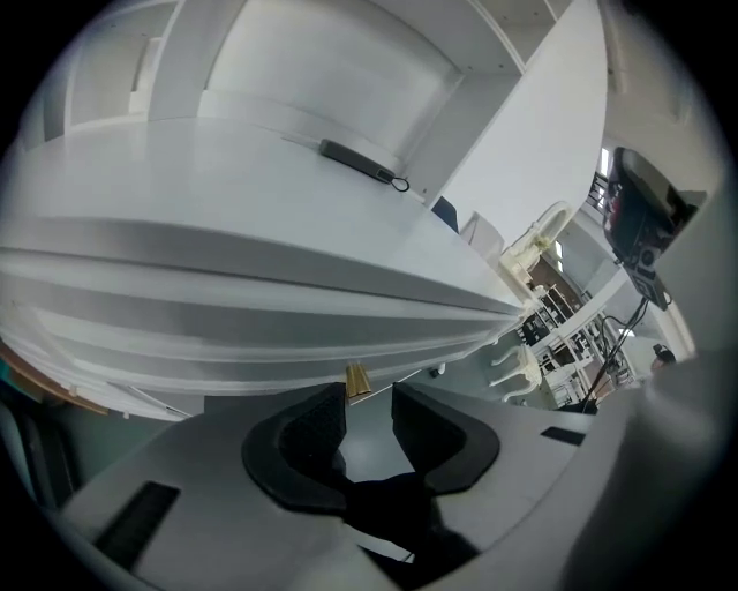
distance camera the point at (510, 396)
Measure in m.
1.252 m
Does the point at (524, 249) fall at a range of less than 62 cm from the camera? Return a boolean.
false
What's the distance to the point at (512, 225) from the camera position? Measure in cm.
100.8 cm
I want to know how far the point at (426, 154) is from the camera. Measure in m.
0.472 m
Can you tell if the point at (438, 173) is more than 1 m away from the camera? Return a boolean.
false
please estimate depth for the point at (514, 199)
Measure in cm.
80.9 cm
